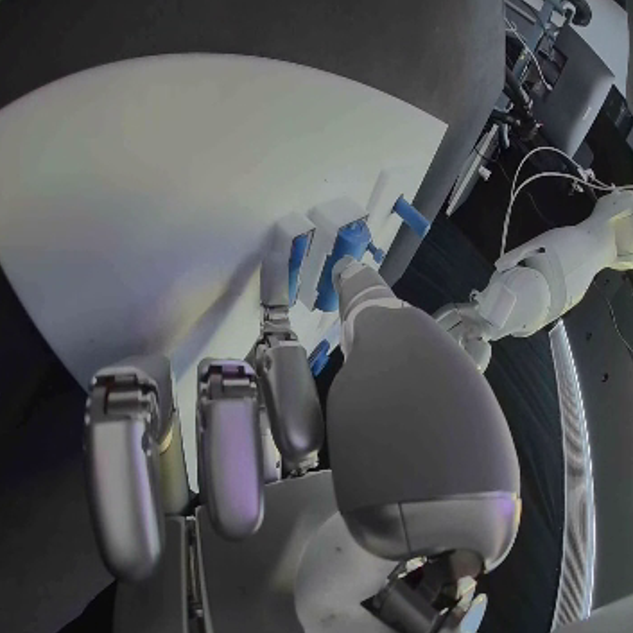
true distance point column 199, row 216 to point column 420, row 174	27.8 cm
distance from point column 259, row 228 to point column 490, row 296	36.4 cm
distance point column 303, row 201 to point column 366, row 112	5.9 cm
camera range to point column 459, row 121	28.8 cm
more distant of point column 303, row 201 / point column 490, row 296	point column 490, row 296
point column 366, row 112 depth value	12.4 cm
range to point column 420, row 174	26.9 cm
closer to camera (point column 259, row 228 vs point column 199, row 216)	point column 199, row 216
